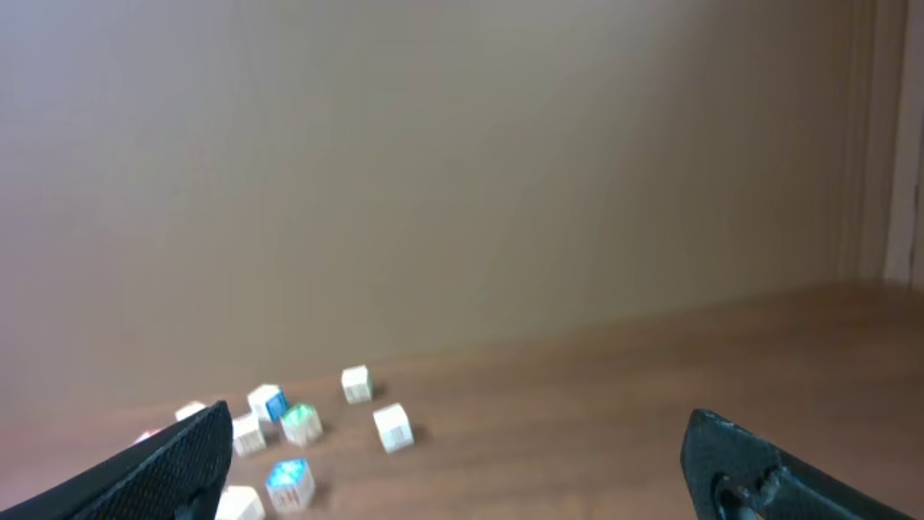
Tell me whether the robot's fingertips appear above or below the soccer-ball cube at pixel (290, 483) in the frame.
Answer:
above
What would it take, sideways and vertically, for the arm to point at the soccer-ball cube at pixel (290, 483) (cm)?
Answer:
15.0 to the left / 28.4 down
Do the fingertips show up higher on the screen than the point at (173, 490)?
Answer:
yes
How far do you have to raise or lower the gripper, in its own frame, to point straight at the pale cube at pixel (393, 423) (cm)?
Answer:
27.8 down
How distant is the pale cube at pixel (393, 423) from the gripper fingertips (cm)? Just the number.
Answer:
40.8
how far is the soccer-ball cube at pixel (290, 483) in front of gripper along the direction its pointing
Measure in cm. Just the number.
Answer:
22.2
